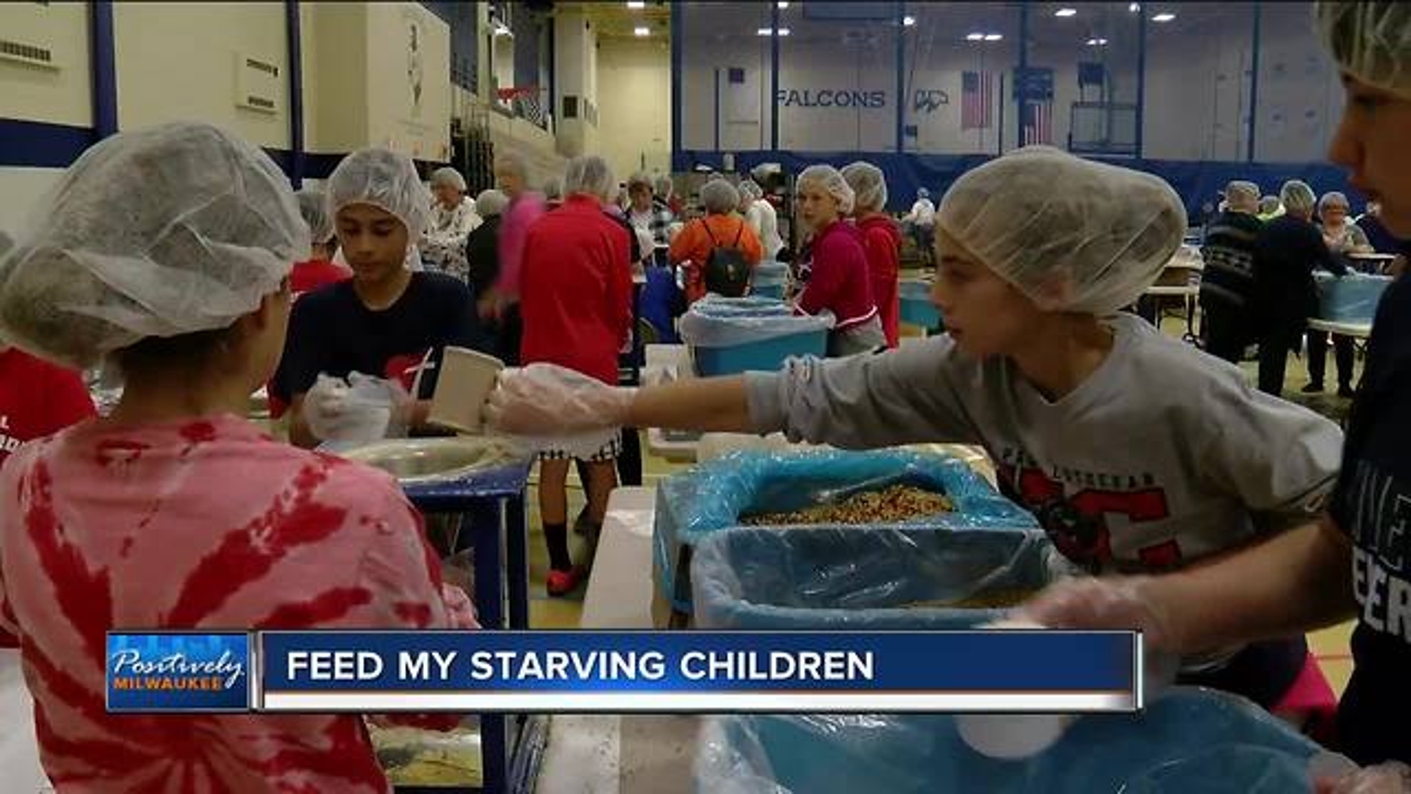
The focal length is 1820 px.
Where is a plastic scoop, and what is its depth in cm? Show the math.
Position in the image: (1043, 726)
Opposite edges: (964, 742), (1178, 662)
Size in the image = sqrt((1178 - 964)^2 + (742 - 662)^2) = 228 px
Real size: about 19.9 cm
Depth = focal length * real size / size in the image = 1820 * 19.9 / 228 = 158.9 cm
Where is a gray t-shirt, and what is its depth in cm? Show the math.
Position in the image: (1083, 444)
Opposite edges: (748, 382), (1330, 484)
Size in the image = sqrt((1330 - 748)^2 + (484 - 382)^2) = 591 px
Real size: about 56.1 cm
Depth = focal length * real size / size in the image = 1820 * 56.1 / 591 = 172.8 cm
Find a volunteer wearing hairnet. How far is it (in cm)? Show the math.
Position in the image: (1039, 393)
Opposite edges: (503, 380), (1337, 459)
Size in the image = sqrt((1337 - 503)^2 + (459 - 380)^2) = 838 px
Real size: about 81.7 cm
Depth = focal length * real size / size in the image = 1820 * 81.7 / 838 = 177.4 cm
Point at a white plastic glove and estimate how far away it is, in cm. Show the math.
Position in the image: (1101, 607)
Opposite edges: (1026, 603), (1165, 614)
Size in the image = sqrt((1165 - 1026)^2 + (614 - 603)^2) = 139 px
Real size: about 10.5 cm
Depth = focal length * real size / size in the image = 1820 * 10.5 / 139 = 137.5 cm
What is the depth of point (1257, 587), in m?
1.468
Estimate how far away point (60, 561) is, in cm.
133.1
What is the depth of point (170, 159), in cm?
139.5
